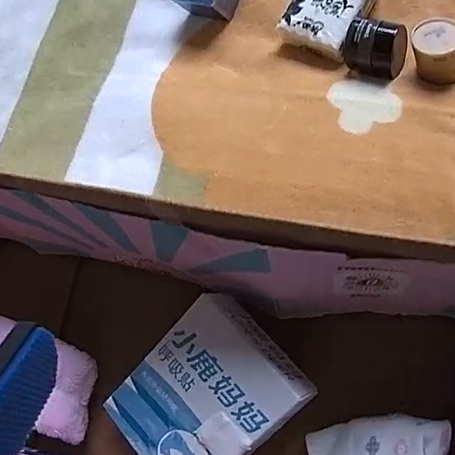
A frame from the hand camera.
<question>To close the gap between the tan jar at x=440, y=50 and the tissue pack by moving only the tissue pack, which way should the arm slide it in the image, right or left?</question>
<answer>Right.</answer>
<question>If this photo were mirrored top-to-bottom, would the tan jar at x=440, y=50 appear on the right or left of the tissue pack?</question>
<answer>Right.</answer>
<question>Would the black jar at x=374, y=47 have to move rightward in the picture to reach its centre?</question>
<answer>No.</answer>
